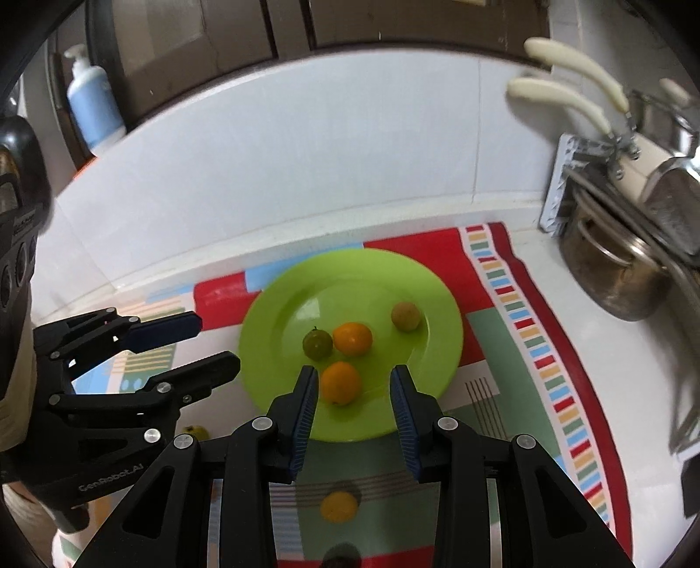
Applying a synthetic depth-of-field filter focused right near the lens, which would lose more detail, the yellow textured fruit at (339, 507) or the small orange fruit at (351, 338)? the small orange fruit
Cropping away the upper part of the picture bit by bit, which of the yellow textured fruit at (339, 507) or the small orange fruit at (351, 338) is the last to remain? the yellow textured fruit
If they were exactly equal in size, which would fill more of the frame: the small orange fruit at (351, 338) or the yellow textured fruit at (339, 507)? the yellow textured fruit
